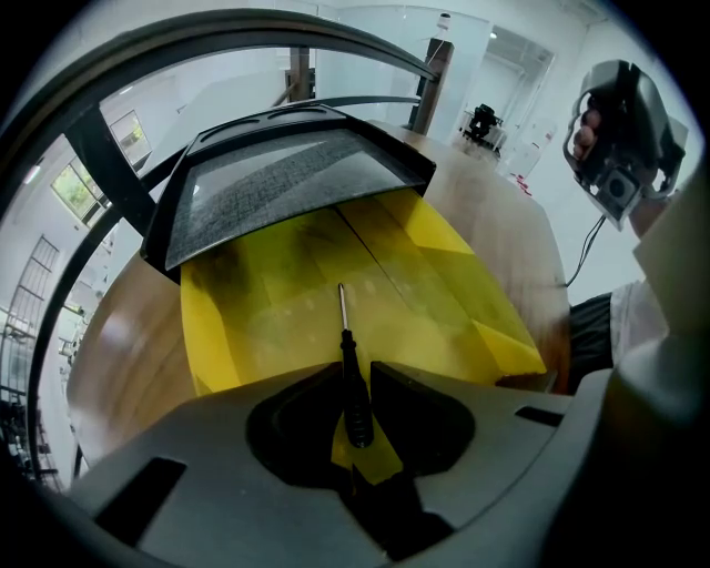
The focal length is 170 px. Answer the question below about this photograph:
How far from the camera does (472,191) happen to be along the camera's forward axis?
0.852ft

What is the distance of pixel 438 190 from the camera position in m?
0.246

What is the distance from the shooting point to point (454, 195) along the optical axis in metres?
0.245

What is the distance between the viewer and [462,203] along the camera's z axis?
0.239m

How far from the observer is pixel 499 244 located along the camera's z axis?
0.214m

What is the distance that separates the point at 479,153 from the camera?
276.5 cm

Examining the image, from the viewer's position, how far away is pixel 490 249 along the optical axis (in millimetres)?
208

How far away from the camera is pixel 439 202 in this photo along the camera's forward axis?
23.4cm
